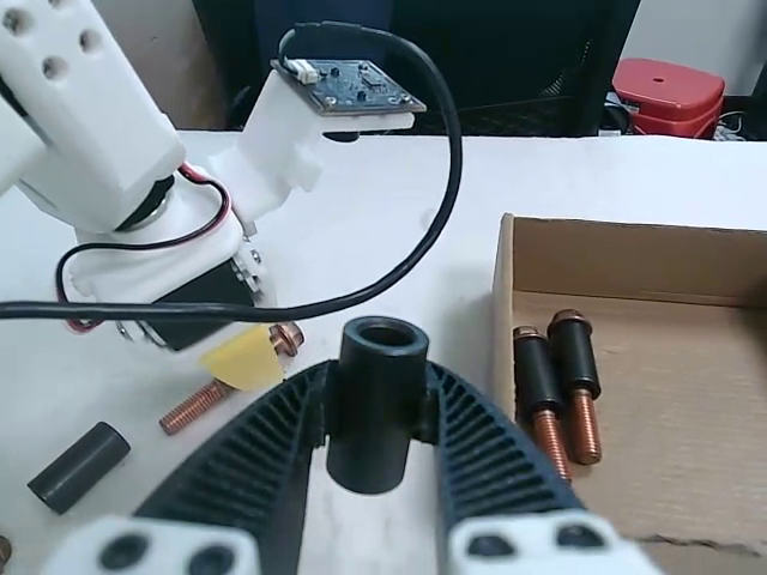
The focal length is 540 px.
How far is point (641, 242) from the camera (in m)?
0.28
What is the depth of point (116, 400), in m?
0.26
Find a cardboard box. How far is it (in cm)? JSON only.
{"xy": [671, 258], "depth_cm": 28.8}
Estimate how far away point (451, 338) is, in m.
0.29
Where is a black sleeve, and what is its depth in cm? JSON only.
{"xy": [378, 415], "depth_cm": 12.6}
